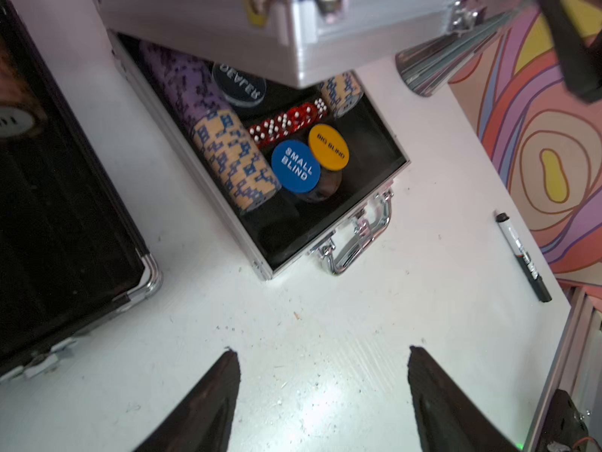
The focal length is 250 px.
Comparing pixel <203, 396> and pixel <310, 194>, the smaller distance from the camera belongs to pixel <203, 396>.
Pixel <291, 397> is at a depth of 205mm.
Out of pixel <323, 417> and pixel <55, 351>, closest to the camera is pixel <55, 351>.
The depth of pixel <261, 277> is 218mm.
Between pixel <478, 66> and pixel <261, 277>, the distance is 502mm.
Pixel <478, 66> appears at a camera distance of 418mm.
